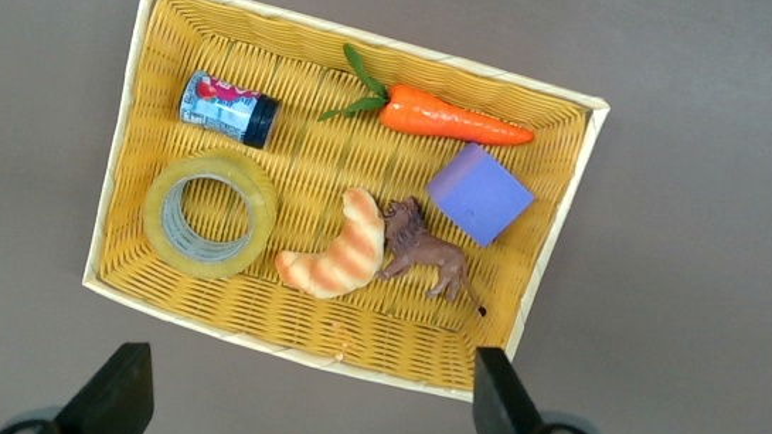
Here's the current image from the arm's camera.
Left or right: which way must the jaws travel to line up with the toy carrot @ x=412, y=111?
=> right
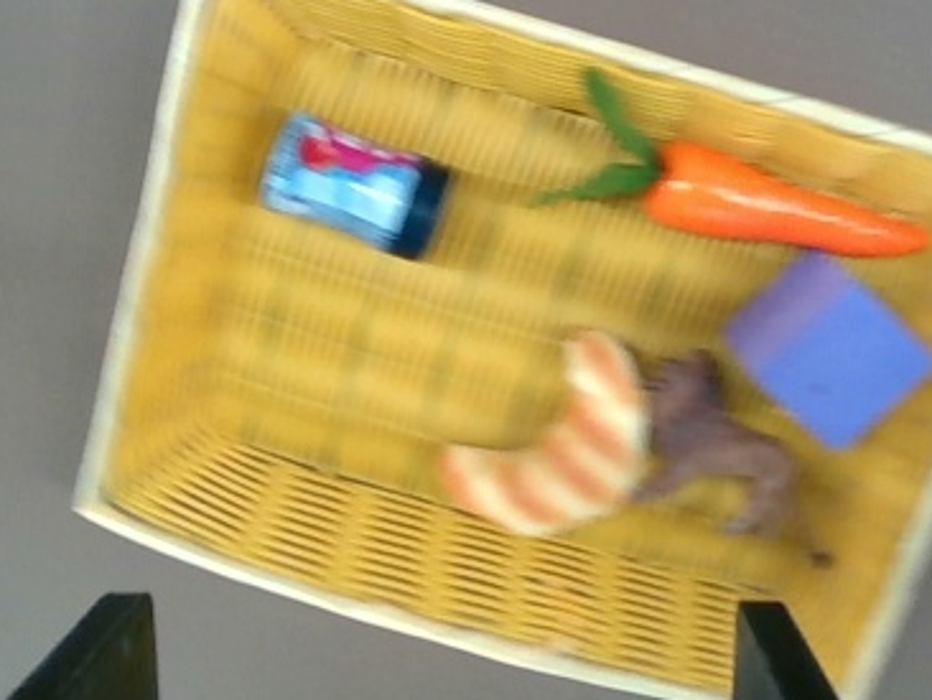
Left or right: which way must the jaws travel to line up with the yellow basket @ x=291, y=375?
=> left
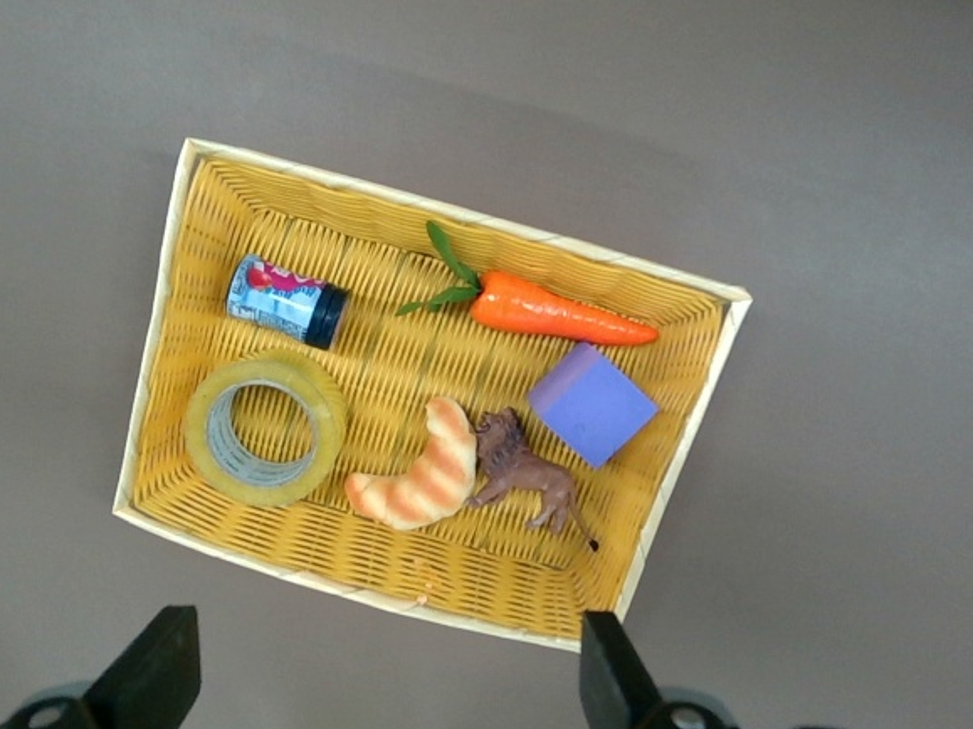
Left or right: which way must the jaws travel to line up with the toy carrot @ x=511, y=303?
=> right
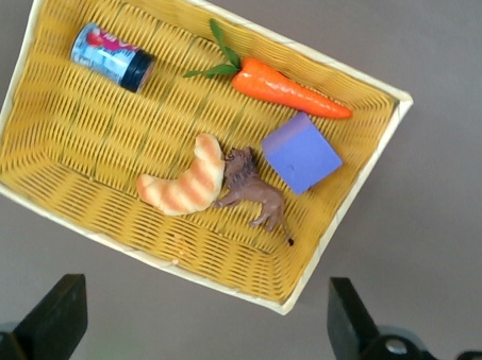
Left or right: which way must the jaws travel to line up with the yellow basket @ x=77, y=137?
=> left
